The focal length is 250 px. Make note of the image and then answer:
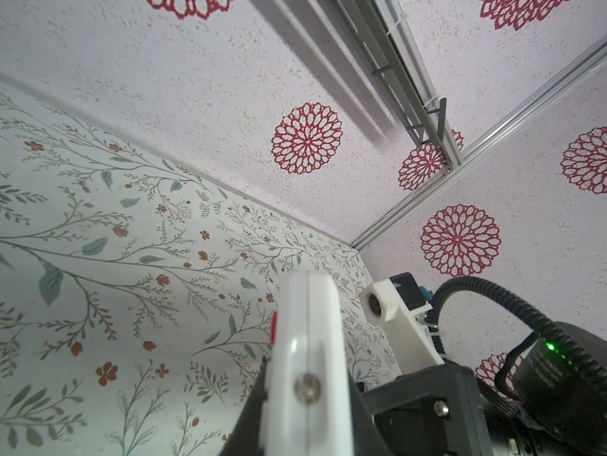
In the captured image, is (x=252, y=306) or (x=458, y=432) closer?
(x=458, y=432)

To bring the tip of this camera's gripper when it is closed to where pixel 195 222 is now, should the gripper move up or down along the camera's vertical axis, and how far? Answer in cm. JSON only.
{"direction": "up", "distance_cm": 5.8}

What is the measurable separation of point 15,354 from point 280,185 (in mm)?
517

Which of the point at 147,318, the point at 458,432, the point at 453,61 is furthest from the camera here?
the point at 453,61

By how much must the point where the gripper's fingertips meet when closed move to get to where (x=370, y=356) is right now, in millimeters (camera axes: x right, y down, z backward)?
(145, 210, -457)

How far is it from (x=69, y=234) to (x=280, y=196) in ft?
1.49

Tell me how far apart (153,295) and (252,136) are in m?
0.35

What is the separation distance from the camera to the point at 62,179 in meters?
0.29

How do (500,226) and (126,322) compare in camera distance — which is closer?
(126,322)

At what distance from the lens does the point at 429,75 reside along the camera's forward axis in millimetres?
546

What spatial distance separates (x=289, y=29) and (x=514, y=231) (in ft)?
2.33

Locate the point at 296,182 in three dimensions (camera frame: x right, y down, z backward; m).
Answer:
(-0.021, -0.110, -0.657)

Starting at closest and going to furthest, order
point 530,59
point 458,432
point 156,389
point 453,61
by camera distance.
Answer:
1. point 458,432
2. point 156,389
3. point 453,61
4. point 530,59

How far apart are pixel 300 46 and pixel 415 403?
0.49 m

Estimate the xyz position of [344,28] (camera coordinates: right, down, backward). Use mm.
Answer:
(57, -257, -348)

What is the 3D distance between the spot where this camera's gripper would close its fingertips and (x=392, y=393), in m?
0.07

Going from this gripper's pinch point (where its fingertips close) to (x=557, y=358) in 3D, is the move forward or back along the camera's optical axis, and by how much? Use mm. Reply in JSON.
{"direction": "forward", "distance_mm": 64}

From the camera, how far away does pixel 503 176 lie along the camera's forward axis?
71.7 centimetres

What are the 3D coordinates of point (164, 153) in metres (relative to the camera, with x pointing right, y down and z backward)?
(-0.254, -0.127, -0.467)

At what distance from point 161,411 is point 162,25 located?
0.45 metres

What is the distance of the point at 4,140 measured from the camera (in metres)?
0.27

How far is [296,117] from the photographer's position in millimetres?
531

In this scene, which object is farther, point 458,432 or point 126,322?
point 126,322

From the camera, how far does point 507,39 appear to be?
21.45 inches

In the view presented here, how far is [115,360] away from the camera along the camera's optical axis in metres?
0.23

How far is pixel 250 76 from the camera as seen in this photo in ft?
1.47

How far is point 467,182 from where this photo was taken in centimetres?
77.4
